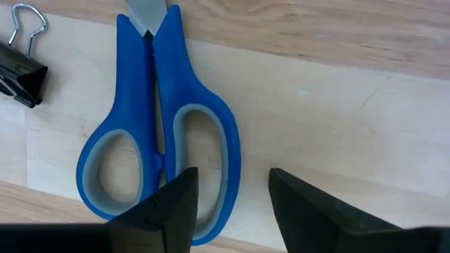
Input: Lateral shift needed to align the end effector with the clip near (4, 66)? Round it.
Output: Roughly 9 cm left for the clip near (4, 66).
